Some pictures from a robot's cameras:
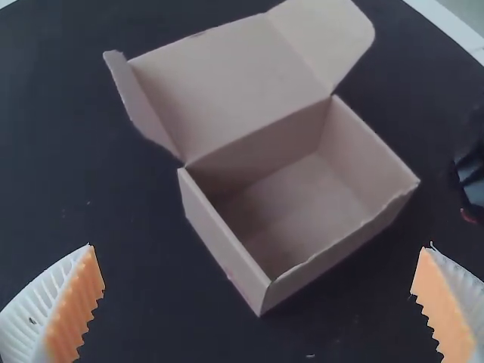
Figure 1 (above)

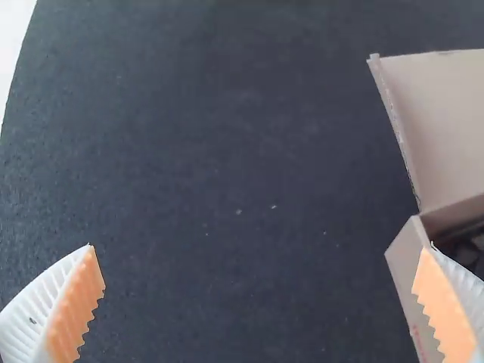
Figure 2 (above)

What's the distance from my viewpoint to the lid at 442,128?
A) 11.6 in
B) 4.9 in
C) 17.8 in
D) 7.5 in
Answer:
A)
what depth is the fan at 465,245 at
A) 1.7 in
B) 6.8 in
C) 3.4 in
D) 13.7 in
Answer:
D)
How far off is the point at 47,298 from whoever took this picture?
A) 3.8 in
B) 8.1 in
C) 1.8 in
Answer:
A)
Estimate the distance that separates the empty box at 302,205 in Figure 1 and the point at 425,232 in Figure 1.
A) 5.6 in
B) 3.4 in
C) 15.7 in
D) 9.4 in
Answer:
A)
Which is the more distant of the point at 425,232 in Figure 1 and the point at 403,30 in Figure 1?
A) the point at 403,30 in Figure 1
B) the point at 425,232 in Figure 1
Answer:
A)
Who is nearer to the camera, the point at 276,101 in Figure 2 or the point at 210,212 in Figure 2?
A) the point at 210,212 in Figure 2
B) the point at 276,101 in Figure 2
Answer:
A)
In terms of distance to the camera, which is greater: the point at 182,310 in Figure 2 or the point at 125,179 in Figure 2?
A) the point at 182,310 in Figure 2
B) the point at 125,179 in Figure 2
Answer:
B)
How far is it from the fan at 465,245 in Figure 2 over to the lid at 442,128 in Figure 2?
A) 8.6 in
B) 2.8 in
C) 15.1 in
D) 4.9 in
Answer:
D)
